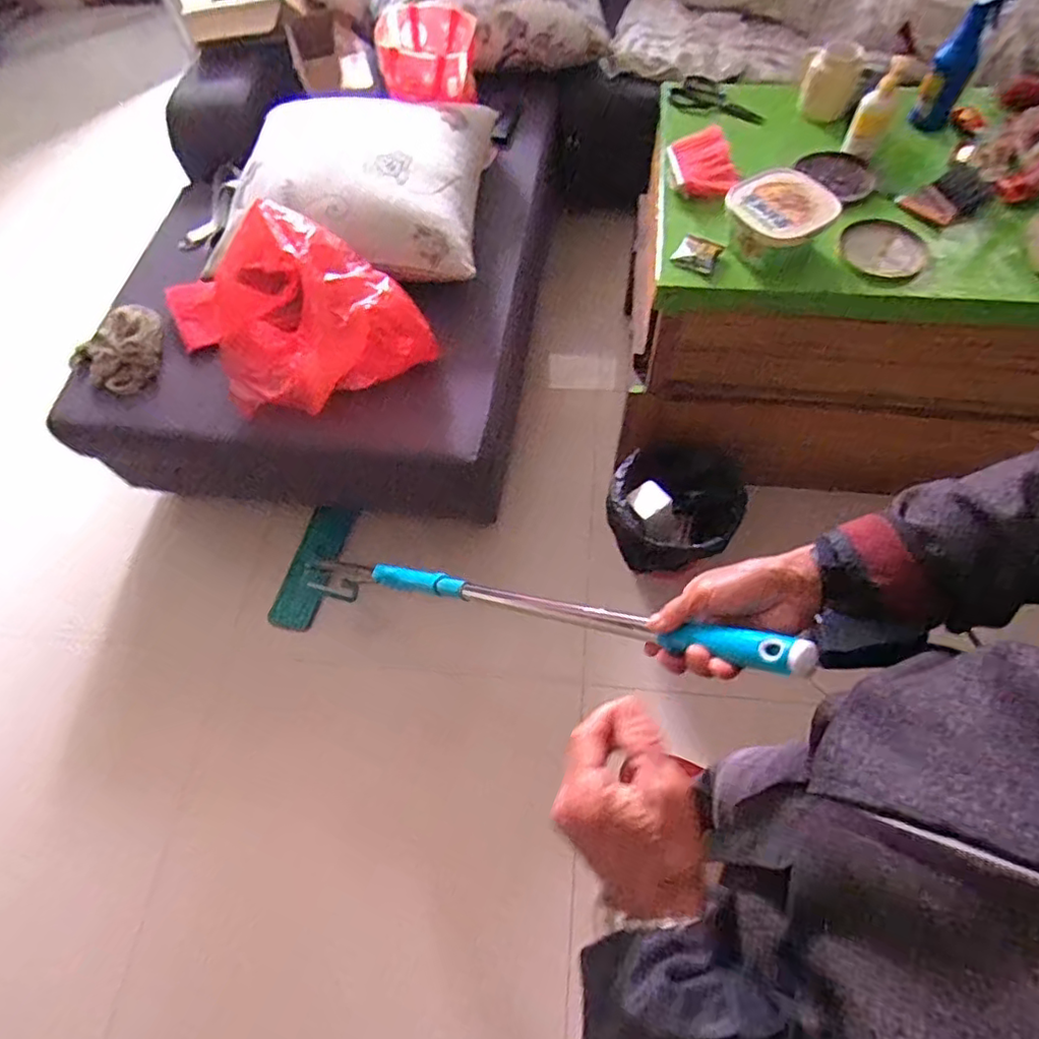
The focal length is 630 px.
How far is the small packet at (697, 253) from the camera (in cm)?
105.0
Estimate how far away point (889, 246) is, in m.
1.040
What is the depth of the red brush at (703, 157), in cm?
112.9
